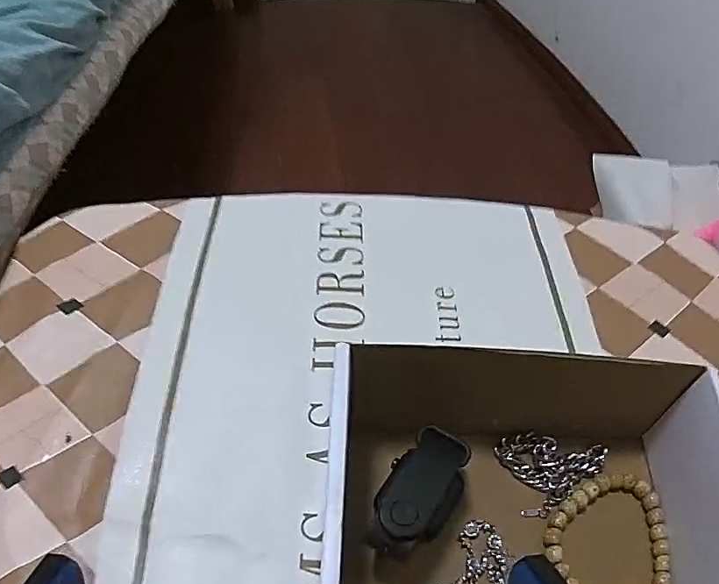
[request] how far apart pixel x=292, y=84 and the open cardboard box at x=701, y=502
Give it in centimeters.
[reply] 150.5 cm.
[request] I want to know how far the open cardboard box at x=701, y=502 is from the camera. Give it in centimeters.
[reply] 20.4 cm.
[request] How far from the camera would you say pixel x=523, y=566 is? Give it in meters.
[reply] 0.097 m.
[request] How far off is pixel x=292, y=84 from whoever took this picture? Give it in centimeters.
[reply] 149.0 cm.
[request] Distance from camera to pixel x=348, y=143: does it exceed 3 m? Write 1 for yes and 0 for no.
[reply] 0
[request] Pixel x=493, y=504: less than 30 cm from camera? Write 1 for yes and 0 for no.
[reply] 1
